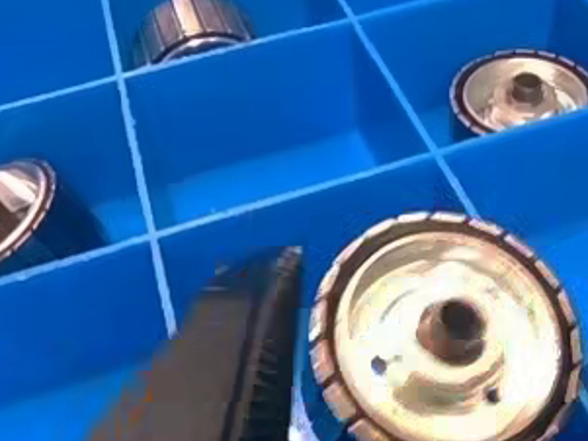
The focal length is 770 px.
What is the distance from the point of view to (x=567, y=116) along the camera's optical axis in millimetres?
148

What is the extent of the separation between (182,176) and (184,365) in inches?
4.64

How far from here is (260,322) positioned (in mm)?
81

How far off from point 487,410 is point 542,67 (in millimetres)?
104

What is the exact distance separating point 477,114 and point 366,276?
0.255ft

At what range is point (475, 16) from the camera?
0.181m

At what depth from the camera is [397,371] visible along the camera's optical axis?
98 mm

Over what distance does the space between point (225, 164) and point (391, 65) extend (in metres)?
0.047

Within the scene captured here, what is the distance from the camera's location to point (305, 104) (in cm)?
18.5

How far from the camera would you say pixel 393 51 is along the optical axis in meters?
0.181

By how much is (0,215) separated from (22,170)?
1.1 centimetres

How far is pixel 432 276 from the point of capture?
0.344ft

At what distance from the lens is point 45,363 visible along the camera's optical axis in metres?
0.156

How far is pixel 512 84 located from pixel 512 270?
0.079 meters

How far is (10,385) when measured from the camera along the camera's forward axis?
157mm

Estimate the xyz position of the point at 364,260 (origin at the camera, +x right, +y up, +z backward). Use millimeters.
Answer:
(10, -5, -107)

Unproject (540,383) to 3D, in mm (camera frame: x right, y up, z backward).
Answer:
(32, -21, -98)

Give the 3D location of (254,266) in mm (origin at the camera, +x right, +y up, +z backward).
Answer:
(-5, -5, -96)
